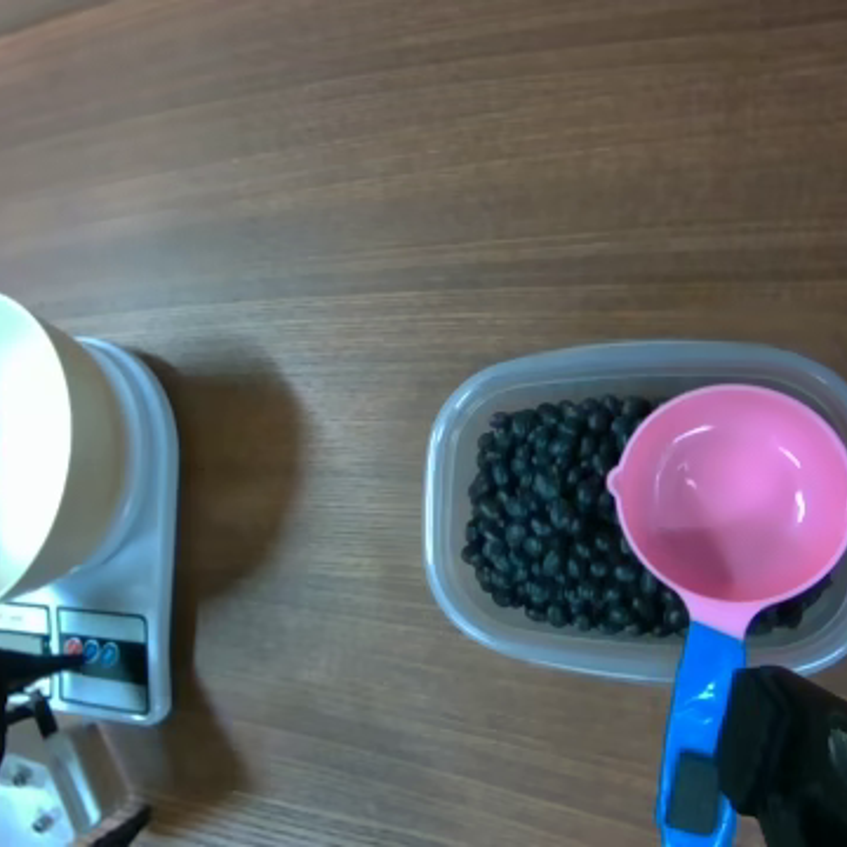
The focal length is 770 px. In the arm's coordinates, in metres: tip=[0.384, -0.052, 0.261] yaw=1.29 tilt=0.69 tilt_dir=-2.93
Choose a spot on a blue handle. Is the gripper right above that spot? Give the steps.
Blue handle: pixel (716, 645)
Where the gripper would land: (582, 600)
Offset right in the picture ≈ 0.046 m
Offset up in the picture ≈ -0.012 m
Picture right, in the arm's axes = (cos(yaw), sin(yaw)) = (cos(1.29), sin(1.29)) = (0.277, 0.961)
Picture up, in the arm's axes = (-sin(yaw), cos(yaw)) = (-0.961, 0.277)
Move = offset right · picture right + offset up · picture up = 0.046 · (0.277, 0.961) + (-0.012) · (-0.961, 0.277) = (0.024, 0.041) m
Target = tip + move = (0.384, -0.052) + (0.024, 0.041) = (0.408, -0.011) m
Length of the move = √(0.024² + 0.041²) = 0.048 m
Lined up (within 0.02 m)? 0.048 ≥ 0.02, so no
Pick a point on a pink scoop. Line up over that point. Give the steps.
Pink scoop: pixel (730, 481)
Where the gripper would land: (582, 600)
Offset right in the picture ≈ 0.055 m
Offset up in the picture ≈ 0.044 m
Picture right, in the arm's axes = (cos(yaw), sin(yaw)) = (cos(1.29), sin(1.29)) = (0.277, 0.961)
Picture up, in the arm's axes = (-sin(yaw), cos(yaw)) = (-0.961, 0.277)
Move = offset right · picture right + offset up · picture up = 0.055 · (0.277, 0.961) + 0.044 · (-0.961, 0.277) = (-0.027, 0.065) m
Target = tip + move = (0.384, -0.052) + (-0.027, 0.065) = (0.357, 0.013) m
Length of the move = √((-0.027)² + 0.065²) = 0.070 m
Lined up before moving (within 0.02 m)? 0.070 ≥ 0.02, so no
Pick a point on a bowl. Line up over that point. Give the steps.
Bowl: pixel (652, 368)
Where the gripper would land: (582, 600)
Offset right in the picture ≈ 0.031 m
Offset up in the picture ≈ 0.087 m
Picture right, in the arm's axes = (cos(yaw), sin(yaw)) = (cos(1.29), sin(1.29)) = (0.277, 0.961)
Picture up, in the arm's axes = (-sin(yaw), cos(yaw)) = (-0.961, 0.277)
Move = offset right · picture right + offset up · picture up = 0.031 · (0.277, 0.961) + 0.087 · (-0.961, 0.277) = (-0.075, 0.054) m
Target = tip + move = (0.384, -0.052) + (-0.075, 0.054) = (0.309, 0.002) m
Length of the move = √((-0.075)² + 0.054²) = 0.092 m
Lined up before moving (within 0.02 m)? 0.092 ≥ 0.02, so no
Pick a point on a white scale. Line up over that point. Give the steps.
White scale: pixel (97, 612)
Where the gripper would land: (582, 600)
Offset right in the picture ≈ -0.272 m
Offset up in the picture ≈ -0.016 m
Picture right, in the arm's axes = (cos(yaw), sin(yaw)) = (cos(1.29), sin(1.29)) = (0.277, 0.961)
Picture up, in the arm's axes = (-sin(yaw), cos(yaw)) = (-0.961, 0.277)
Move = offset right · picture right + offset up · picture up = -0.272 · (0.277, 0.961) + (-0.016) · (-0.961, 0.277) = (-0.060, -0.266) m
Target = tip + move = (0.384, -0.052) + (-0.060, -0.266) = (0.324, -0.318) m
Length of the move = √((-0.060)² + (-0.266)²) = 0.273 m
Lined up before moving (within 0.02 m)? 0.273 ≥ 0.02, so no
